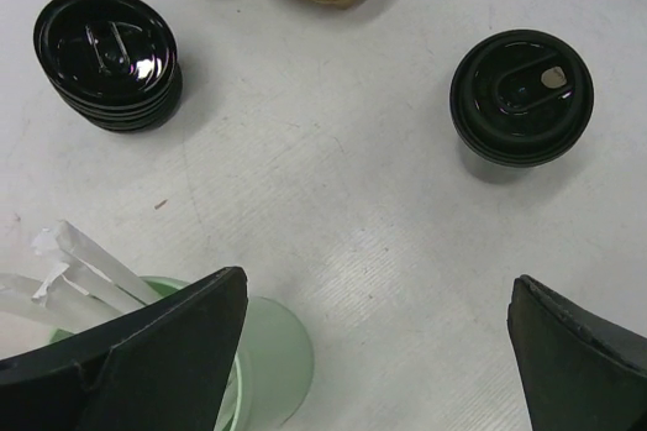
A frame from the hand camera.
the lid @ (522, 85)_width = 8.7 cm
